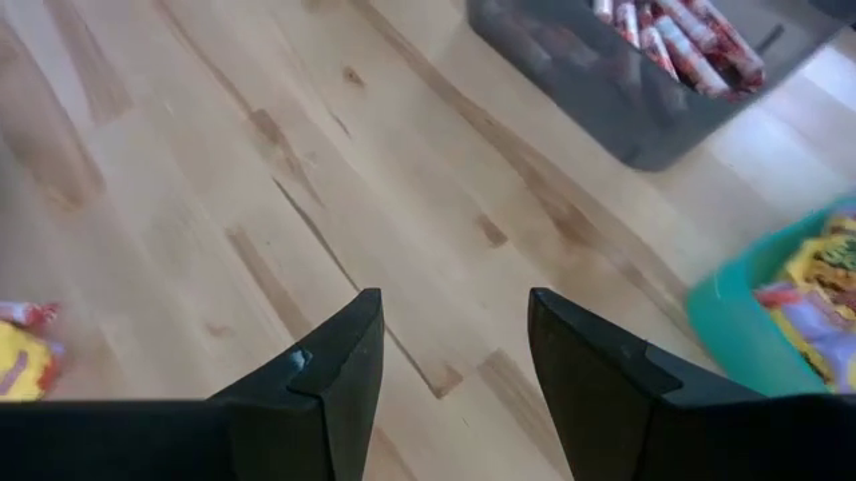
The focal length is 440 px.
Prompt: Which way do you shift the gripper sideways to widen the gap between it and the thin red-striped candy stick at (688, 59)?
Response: left

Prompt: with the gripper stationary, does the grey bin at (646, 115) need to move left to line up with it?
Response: yes

